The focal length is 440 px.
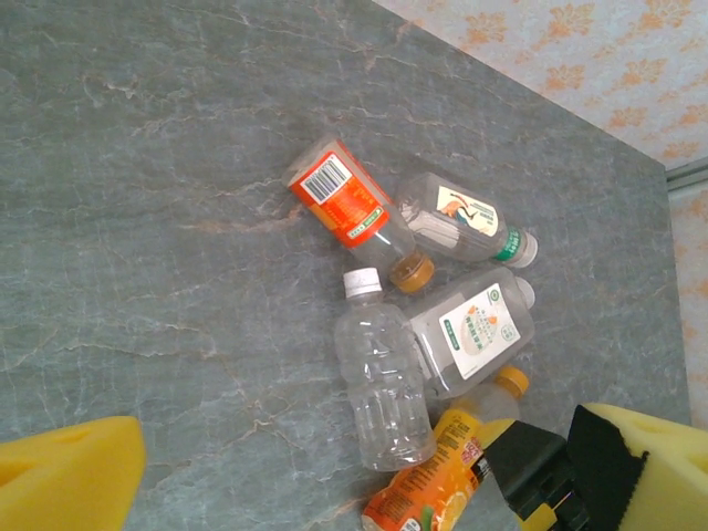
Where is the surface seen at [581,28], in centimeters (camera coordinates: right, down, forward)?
(27.4, -28.0, 50.7)

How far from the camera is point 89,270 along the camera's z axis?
1.012ft

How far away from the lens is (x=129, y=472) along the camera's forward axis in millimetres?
91

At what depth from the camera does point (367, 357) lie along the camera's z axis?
349mm

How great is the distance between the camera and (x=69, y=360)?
293mm

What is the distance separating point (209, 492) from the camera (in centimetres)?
31.8

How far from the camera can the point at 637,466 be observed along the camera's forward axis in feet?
0.234

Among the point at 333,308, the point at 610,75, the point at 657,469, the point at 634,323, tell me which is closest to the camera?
the point at 657,469

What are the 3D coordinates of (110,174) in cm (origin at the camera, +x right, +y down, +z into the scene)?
(-18.1, -7.0, 32.7)

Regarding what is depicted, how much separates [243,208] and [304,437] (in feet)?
0.653

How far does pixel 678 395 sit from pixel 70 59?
837 mm

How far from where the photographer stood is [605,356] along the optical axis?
569mm

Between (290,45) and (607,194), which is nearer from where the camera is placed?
(290,45)

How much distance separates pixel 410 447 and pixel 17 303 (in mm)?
299

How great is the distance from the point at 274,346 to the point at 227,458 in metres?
0.091

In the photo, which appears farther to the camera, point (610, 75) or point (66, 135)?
point (610, 75)

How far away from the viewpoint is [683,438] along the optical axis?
0.072 meters
